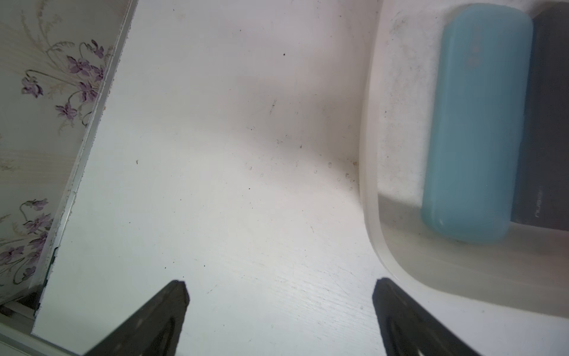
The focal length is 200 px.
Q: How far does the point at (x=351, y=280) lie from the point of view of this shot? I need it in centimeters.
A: 21.9 cm
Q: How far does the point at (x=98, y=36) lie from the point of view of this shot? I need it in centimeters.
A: 26.3 cm
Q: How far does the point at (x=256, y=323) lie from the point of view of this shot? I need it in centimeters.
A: 22.3 cm
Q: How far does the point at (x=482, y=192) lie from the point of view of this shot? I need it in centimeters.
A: 19.7 cm
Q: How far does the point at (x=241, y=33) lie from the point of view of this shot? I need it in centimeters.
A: 22.6 cm
